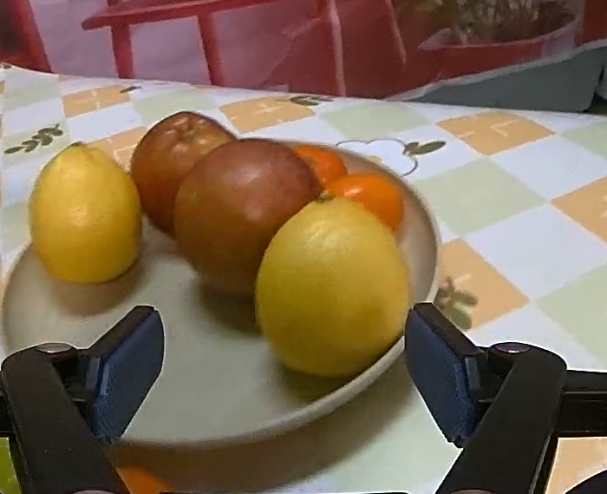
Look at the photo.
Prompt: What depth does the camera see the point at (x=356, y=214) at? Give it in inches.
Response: 9.2

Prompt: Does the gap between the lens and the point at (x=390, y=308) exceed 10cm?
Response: Yes

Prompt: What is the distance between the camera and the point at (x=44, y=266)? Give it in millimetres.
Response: 295

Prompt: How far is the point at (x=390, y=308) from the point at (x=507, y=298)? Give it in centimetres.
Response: 7.8

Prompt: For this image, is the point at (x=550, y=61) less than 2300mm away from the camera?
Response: Yes

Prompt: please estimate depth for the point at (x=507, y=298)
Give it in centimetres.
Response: 27.5

